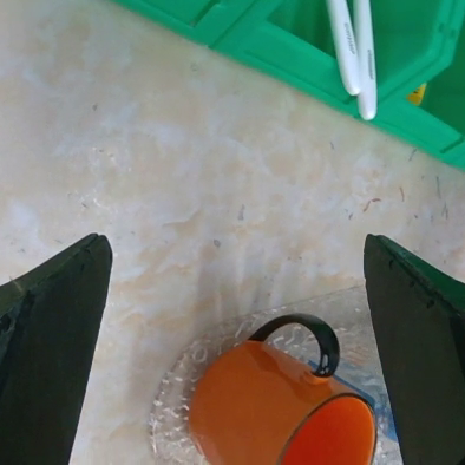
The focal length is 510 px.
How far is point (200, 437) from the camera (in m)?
0.313
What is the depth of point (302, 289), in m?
0.379
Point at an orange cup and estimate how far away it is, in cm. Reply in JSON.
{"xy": [273, 414], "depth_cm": 27.4}
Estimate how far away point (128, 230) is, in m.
0.285
